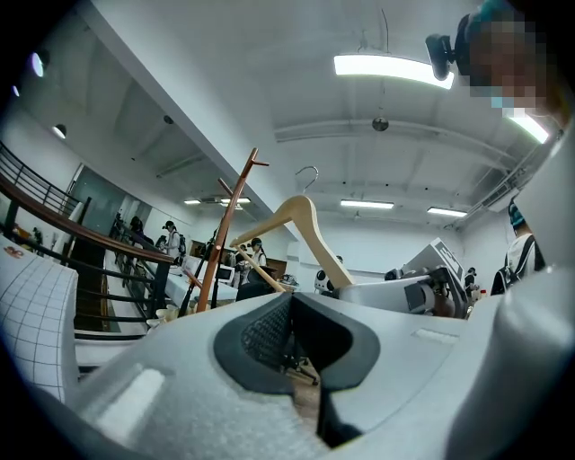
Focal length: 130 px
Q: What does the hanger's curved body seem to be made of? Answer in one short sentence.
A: It seems to be made of light-coloured wood.
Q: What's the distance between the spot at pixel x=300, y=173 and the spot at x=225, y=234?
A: 3.09 m
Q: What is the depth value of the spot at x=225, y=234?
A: 0.49 m
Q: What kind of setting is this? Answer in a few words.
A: A large indoor room with white ceilings
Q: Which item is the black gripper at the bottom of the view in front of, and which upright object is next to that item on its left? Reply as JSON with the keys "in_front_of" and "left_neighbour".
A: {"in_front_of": "hanger", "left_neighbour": "brown stand with pegs"}
